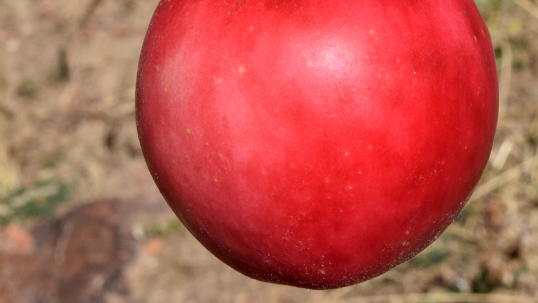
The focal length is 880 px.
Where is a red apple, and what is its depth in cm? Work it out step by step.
Pixel: (317, 110)
Edges: (139, 130), (496, 87)
Size in pixels = sqrt((496 - 139)^2 + (130 - 87)^2) = 360 px
True size ≈ 7.4 cm
Distance = focal length * true size / size in pixels = 880 * 7.4 / 360 = 18.1 cm
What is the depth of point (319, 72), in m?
0.17
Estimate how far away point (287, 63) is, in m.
0.17
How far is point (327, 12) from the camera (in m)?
0.18
